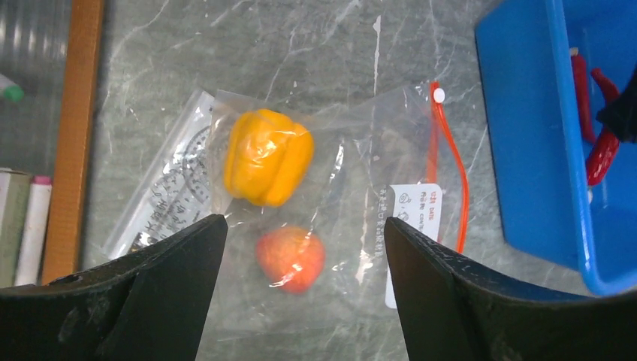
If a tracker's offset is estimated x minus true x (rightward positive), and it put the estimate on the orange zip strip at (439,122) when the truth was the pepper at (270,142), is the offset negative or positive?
Positive
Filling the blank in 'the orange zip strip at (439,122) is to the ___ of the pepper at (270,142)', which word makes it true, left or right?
Right
